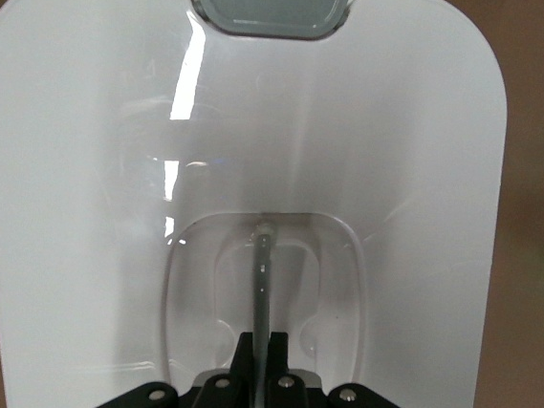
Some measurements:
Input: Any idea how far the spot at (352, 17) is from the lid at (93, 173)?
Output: It comes to 14.5 centimetres.
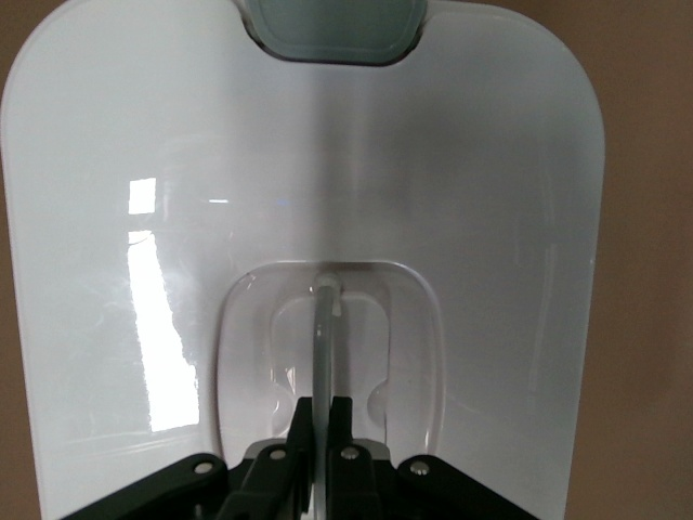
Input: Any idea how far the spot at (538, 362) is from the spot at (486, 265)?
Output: It comes to 6.2 centimetres.
